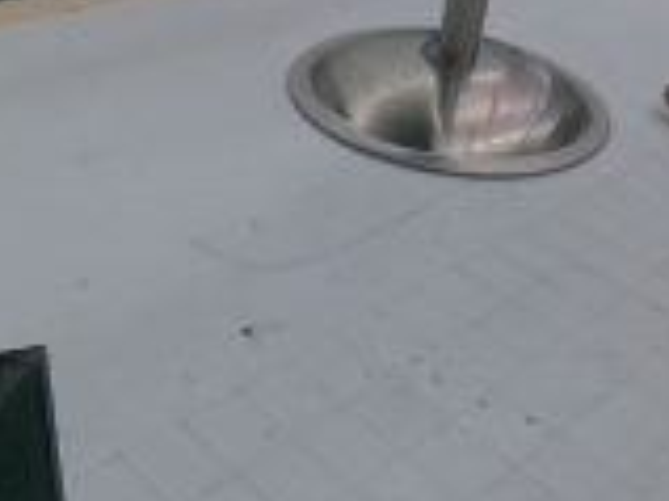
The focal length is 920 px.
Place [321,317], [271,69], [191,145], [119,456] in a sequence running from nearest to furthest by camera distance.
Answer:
[119,456] → [321,317] → [191,145] → [271,69]

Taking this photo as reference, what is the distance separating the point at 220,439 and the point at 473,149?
0.19 metres

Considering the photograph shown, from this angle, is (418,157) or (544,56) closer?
(418,157)

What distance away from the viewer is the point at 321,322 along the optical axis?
29.3 cm

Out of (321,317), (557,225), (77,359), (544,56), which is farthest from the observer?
(544,56)

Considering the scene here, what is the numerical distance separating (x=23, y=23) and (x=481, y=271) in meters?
0.27

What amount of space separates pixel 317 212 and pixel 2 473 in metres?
0.27

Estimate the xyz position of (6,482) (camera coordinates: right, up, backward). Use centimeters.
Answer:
(-2.9, -2.0, -8.0)

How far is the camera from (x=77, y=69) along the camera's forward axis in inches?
16.79

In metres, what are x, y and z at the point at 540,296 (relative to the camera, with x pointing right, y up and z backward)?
(0.071, -0.016, -0.313)

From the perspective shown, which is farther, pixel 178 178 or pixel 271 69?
pixel 271 69

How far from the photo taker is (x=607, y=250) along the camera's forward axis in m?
0.34

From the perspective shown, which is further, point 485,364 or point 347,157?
point 347,157

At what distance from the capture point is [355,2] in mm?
530

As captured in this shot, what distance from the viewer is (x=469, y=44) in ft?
1.38

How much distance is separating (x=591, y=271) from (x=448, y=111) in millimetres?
116

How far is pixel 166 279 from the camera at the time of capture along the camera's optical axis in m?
0.30

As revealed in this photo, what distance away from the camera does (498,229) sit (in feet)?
1.14

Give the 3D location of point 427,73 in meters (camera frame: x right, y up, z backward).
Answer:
(0.044, 0.082, -0.438)

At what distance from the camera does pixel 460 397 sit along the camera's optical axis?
26.8 cm

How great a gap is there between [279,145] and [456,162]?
73 mm

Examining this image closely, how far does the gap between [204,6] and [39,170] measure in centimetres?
18.3

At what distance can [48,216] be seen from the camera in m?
0.33
